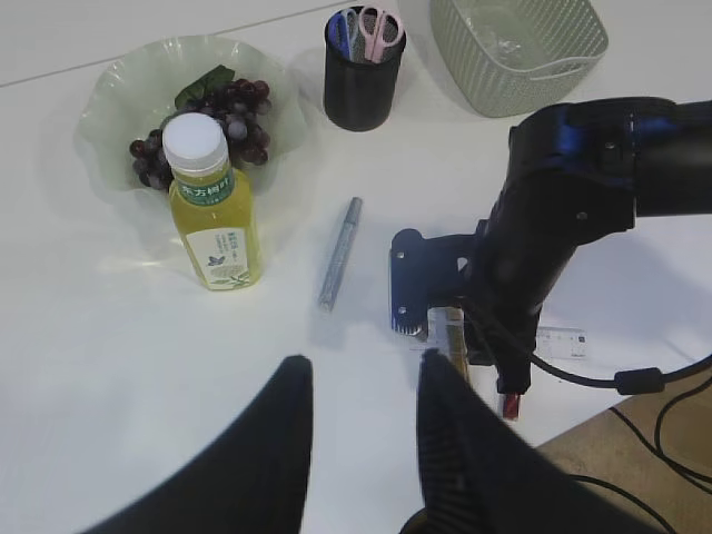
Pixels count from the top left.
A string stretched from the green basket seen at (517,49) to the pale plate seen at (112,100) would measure 18.7 inches.
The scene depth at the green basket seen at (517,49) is 27.0 inches.
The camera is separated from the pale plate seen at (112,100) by 21.8 inches.
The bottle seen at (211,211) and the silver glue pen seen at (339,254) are 6.7 inches apart.
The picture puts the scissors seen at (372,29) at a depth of 22.3 inches.
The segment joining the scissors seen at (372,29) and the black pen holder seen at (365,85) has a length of 2.4 inches.
